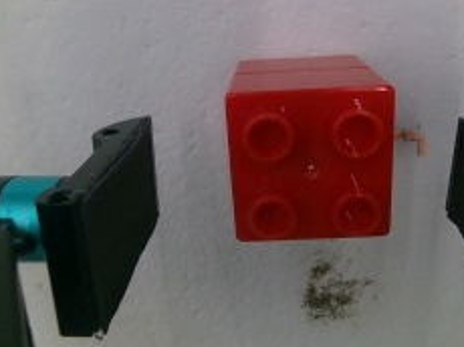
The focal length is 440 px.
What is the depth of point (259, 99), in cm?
7.7
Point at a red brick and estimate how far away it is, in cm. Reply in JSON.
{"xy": [311, 148], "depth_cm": 8.0}
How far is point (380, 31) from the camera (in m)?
0.12
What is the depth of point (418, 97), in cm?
11.9
